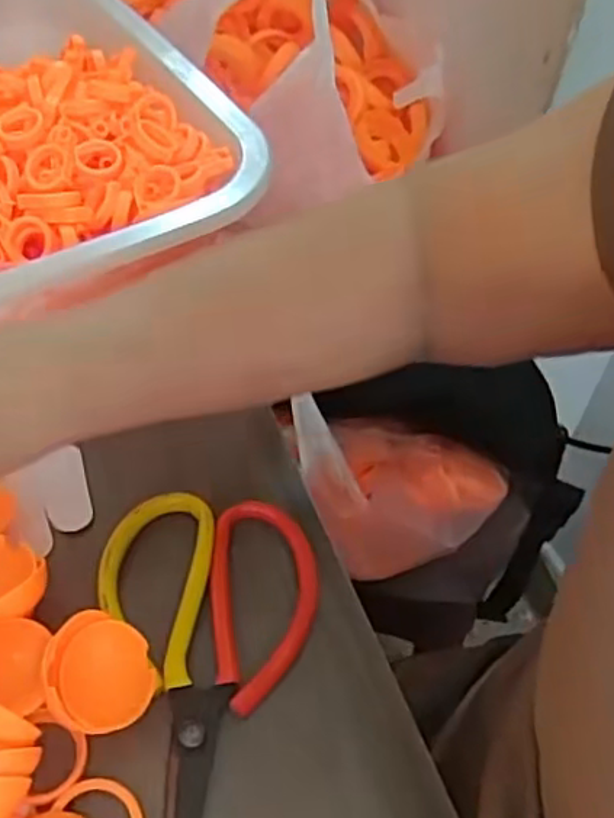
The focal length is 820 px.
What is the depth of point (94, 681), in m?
0.304
